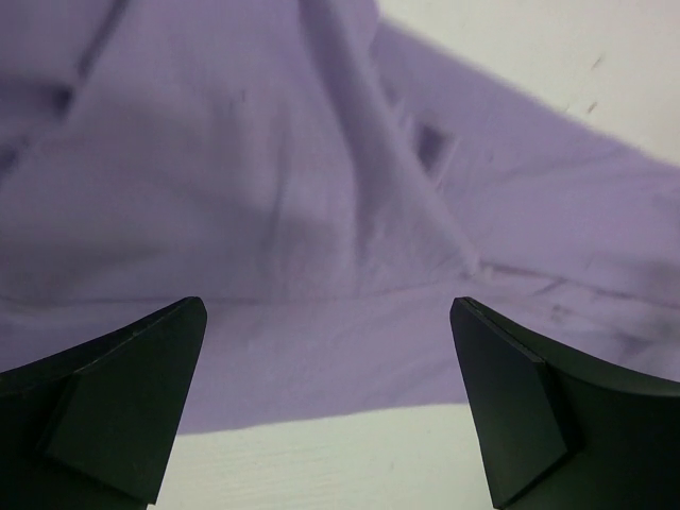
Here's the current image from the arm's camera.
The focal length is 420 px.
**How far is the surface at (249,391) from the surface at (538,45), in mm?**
264 millimetres

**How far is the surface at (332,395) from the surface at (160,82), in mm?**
192 millimetres

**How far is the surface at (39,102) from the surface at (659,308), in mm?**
510 millimetres

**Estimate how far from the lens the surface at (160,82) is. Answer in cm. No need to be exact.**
17 centimetres

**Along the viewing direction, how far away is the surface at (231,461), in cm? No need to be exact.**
24 centimetres

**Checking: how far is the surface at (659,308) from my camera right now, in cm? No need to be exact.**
41 centimetres

